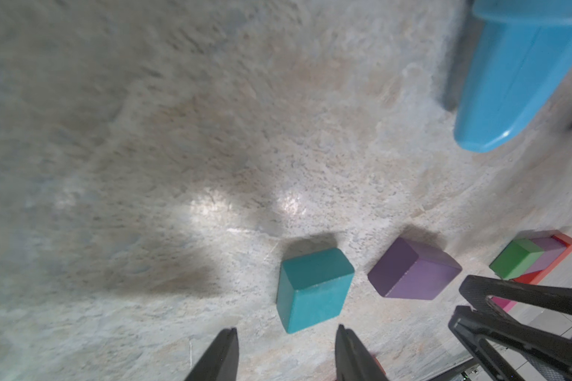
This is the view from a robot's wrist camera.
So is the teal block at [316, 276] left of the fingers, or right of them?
right
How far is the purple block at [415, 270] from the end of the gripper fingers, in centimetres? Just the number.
7.6
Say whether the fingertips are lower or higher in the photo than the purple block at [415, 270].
lower
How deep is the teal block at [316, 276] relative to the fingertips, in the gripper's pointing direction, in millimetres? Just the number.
15
